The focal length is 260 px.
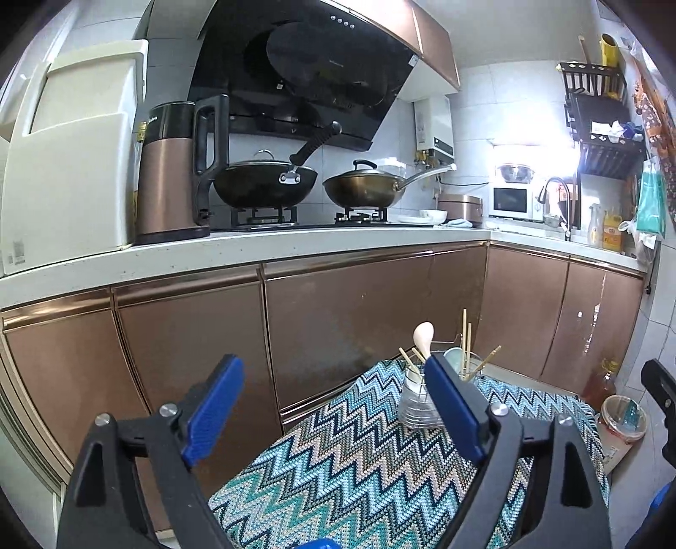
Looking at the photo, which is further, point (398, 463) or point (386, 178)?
point (386, 178)

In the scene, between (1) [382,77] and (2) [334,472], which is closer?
(2) [334,472]

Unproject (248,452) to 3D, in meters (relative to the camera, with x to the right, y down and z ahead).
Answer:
(-0.195, 0.380, 0.474)

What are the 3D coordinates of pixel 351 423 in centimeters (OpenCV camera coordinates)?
(3.1, 26.2, 43.7)

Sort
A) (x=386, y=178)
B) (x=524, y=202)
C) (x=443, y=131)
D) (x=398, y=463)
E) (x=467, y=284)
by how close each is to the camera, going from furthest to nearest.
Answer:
(x=443, y=131), (x=524, y=202), (x=467, y=284), (x=386, y=178), (x=398, y=463)

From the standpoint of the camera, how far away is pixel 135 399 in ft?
1.01

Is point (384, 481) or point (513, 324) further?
point (513, 324)

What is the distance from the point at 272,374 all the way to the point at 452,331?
823mm

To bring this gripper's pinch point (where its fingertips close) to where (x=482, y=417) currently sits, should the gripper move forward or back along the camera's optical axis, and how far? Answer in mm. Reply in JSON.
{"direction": "back", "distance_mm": 59}

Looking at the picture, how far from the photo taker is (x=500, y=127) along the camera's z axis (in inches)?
51.88

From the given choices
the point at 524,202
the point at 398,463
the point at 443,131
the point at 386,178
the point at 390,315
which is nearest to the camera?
the point at 398,463

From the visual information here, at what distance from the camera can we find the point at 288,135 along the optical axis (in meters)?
0.93

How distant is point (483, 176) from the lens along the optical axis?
1.53 meters

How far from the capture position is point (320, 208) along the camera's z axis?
1.16 metres

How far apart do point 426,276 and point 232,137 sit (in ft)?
2.86

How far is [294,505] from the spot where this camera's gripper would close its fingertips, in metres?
0.31

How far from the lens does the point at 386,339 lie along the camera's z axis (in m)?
0.70

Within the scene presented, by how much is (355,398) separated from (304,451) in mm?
175

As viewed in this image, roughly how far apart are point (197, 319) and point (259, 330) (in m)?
0.12

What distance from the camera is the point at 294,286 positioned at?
481 mm

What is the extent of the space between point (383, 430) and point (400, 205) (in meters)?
1.36

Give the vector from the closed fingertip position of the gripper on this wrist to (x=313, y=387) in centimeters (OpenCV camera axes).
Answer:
(-4.8, 20.3, 43.3)

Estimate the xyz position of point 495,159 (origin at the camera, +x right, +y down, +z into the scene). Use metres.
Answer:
(1.150, -0.888, 1.431)

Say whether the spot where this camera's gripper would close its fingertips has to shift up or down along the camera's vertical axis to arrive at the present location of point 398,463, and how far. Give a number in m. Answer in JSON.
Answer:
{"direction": "down", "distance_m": 0.255}

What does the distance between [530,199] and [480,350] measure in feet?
3.37

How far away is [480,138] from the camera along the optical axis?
4.806 feet

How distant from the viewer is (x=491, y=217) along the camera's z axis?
5.070 ft
